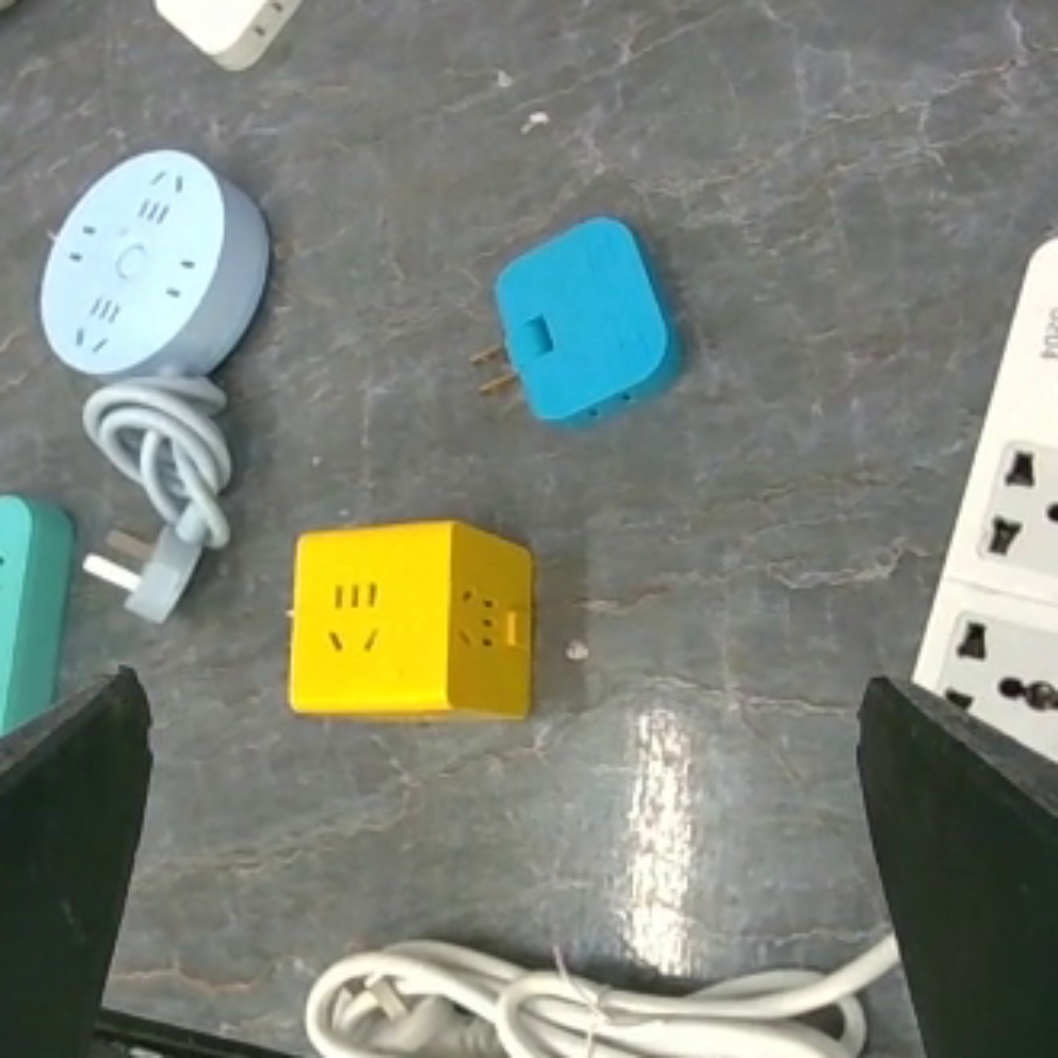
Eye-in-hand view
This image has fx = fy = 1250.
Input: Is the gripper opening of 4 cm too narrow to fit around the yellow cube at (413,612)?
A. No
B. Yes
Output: B
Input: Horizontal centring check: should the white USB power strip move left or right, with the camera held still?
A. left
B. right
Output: A
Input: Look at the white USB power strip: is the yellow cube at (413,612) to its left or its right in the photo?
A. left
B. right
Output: A
